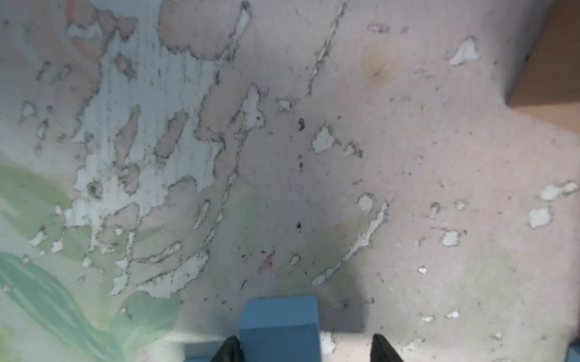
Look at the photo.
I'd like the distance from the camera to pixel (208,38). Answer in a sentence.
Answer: It's 7.8 cm away.
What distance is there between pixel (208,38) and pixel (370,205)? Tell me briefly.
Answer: Around 7.1 cm, point to point.
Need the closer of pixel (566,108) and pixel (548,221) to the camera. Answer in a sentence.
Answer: Pixel (566,108) is the nearer one.
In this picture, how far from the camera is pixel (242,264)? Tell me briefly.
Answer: Roughly 9.3 cm from the viewpoint.
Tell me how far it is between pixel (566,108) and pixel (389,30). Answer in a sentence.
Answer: It comes to 4.8 cm.
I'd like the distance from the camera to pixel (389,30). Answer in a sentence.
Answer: The depth is 7.4 cm.
